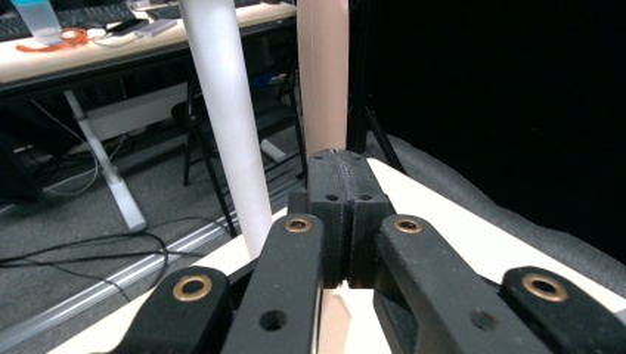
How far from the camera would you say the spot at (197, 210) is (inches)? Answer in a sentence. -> In camera coordinates, the spot at (197, 210) has a depth of 58.7 in.
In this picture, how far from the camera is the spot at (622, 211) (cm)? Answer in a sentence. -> Measured from the camera, the spot at (622, 211) is 103.3 cm away.
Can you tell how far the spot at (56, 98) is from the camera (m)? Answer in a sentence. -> The camera is separated from the spot at (56, 98) by 1.502 m.
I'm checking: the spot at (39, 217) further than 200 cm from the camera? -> No.
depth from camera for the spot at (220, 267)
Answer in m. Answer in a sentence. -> Relative to the camera, the spot at (220, 267) sits at a depth of 0.498 m.
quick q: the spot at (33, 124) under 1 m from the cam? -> No.
